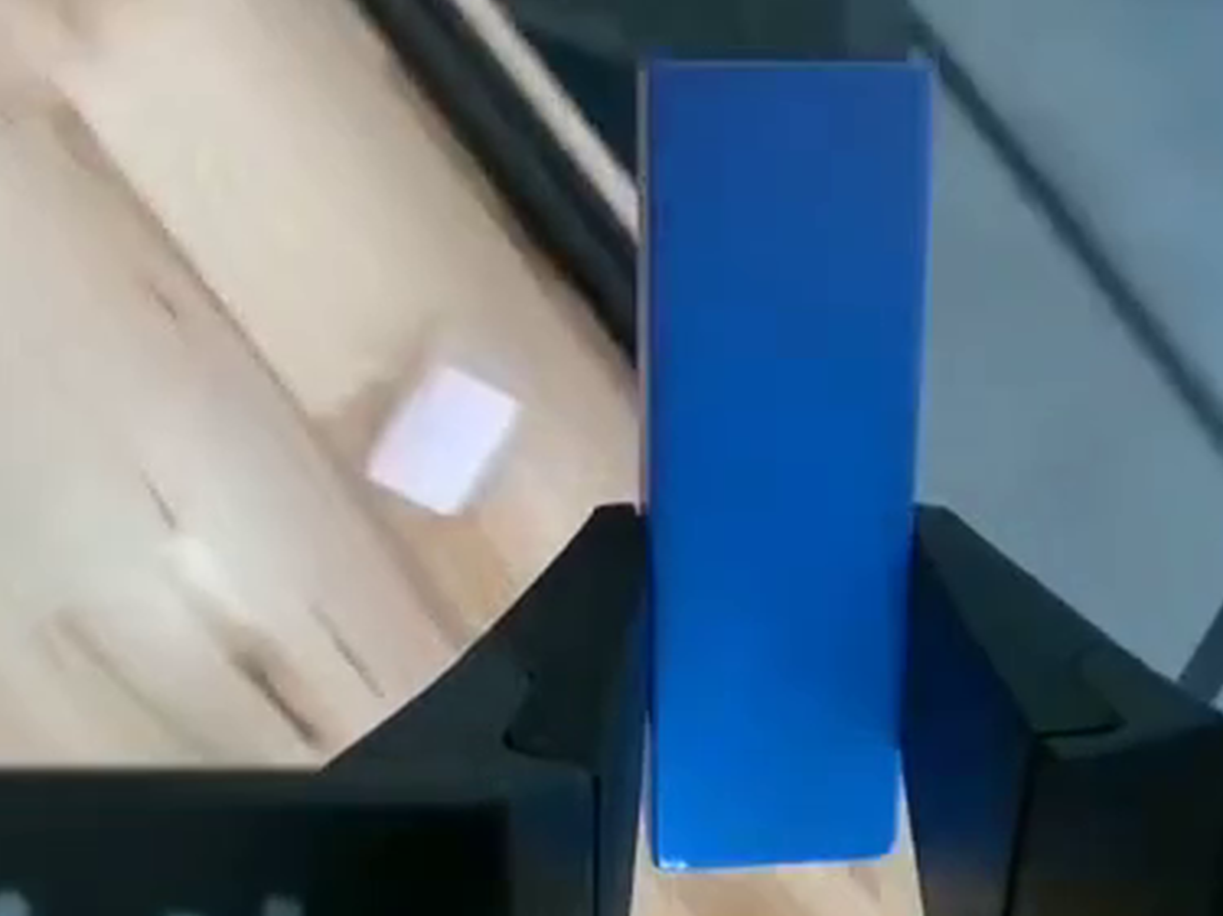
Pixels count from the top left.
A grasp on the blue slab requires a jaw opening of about 2.3 cm.
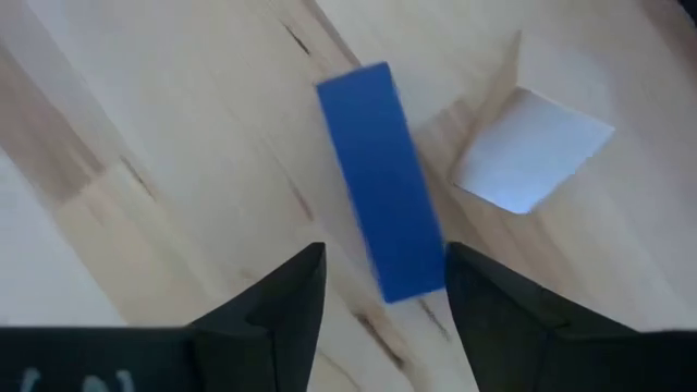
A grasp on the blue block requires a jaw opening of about 2.2 cm.
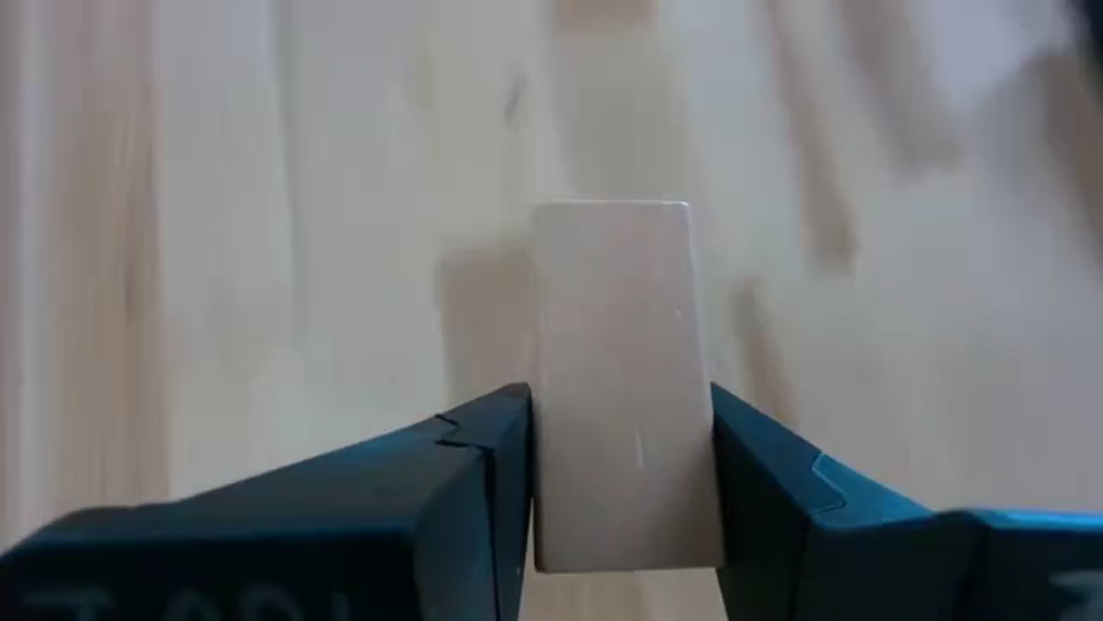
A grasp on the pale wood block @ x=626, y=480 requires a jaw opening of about 2.8 cm.
